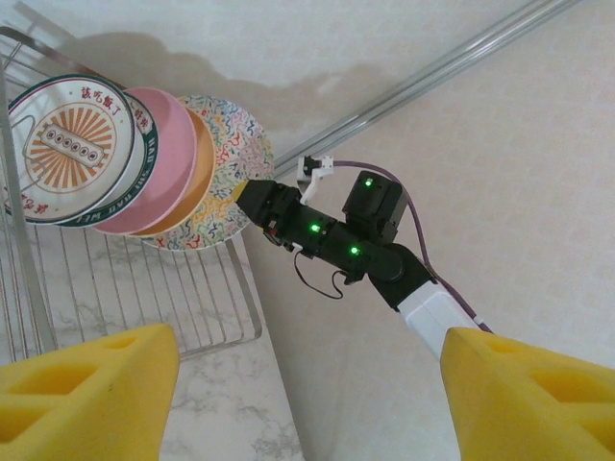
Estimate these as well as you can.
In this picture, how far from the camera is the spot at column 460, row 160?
roughly 74.0 centimeters
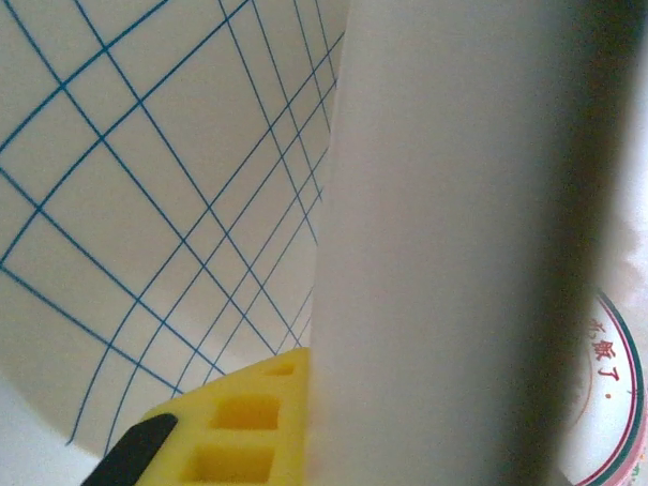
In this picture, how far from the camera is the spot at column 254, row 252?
roughly 15.0 centimeters
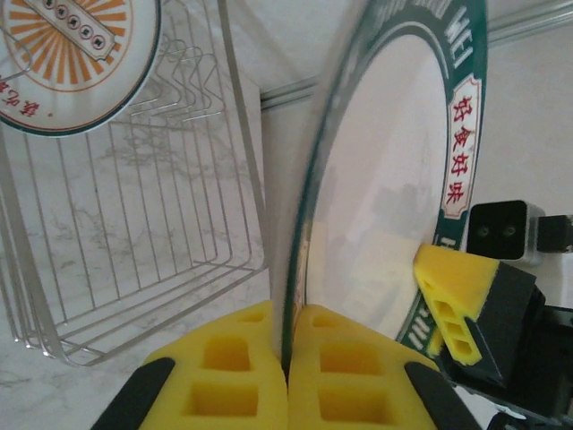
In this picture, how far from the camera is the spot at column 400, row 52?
roughly 12.2 centimeters
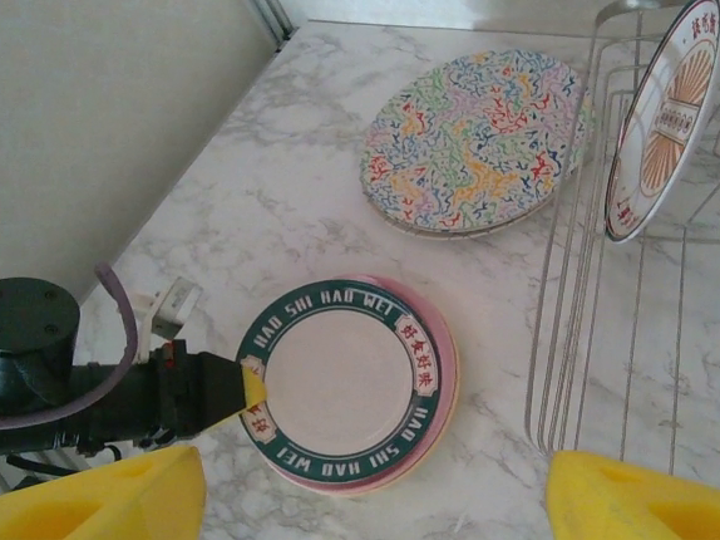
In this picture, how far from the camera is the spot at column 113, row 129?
roughly 72.7 centimeters
